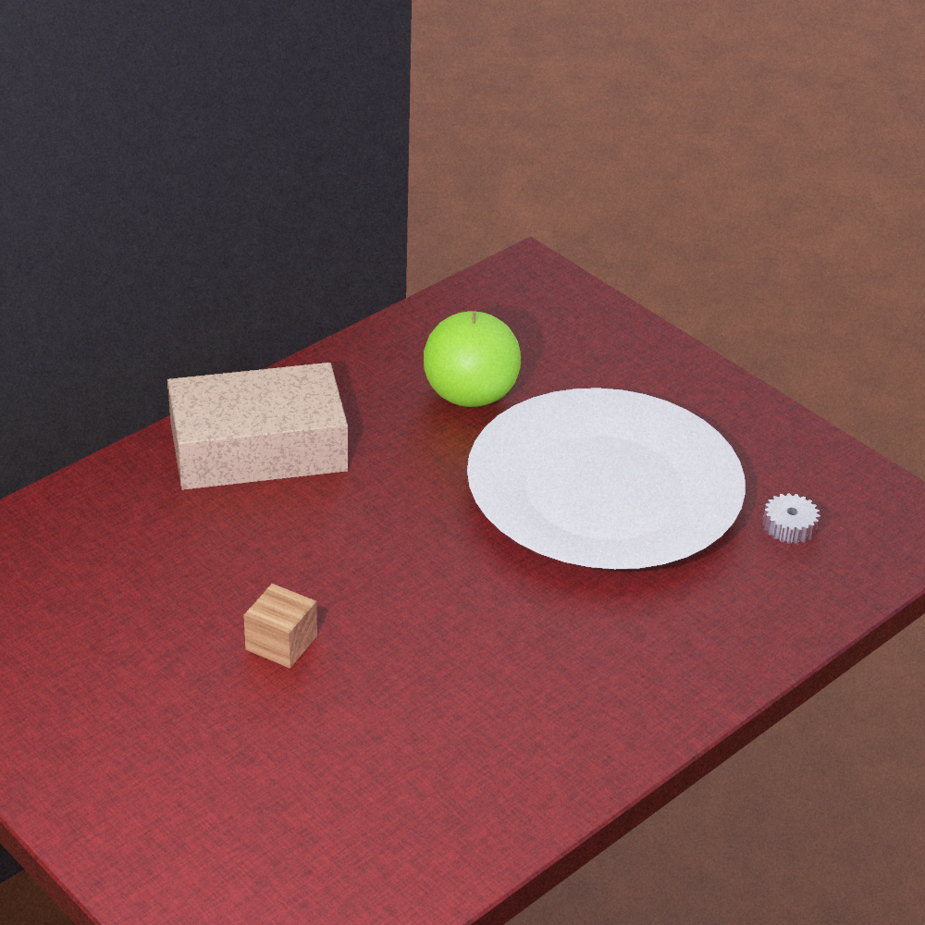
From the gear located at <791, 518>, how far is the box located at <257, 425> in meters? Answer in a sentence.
The estimated distance from the box located at <257, 425> to the gear located at <791, 518> is 0.41 meters.

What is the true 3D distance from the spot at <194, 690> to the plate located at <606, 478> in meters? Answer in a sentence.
The plate located at <606, 478> lies at a distance from the spot at <194, 690> of about 0.38 meters.

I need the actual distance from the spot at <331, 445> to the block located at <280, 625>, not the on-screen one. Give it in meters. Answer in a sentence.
The spot at <331, 445> and the block located at <280, 625> sit about 0.21 meters from each other.

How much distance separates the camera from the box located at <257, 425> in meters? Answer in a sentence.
In this image, the depth of the box located at <257, 425> is roughly 1.55 meters.

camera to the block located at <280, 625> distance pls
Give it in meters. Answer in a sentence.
The distance from the camera to the block located at <280, 625> is 1.40 meters.

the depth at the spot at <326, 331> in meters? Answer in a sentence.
In camera coordinates, the spot at <326, 331> has a depth of 2.00 meters.

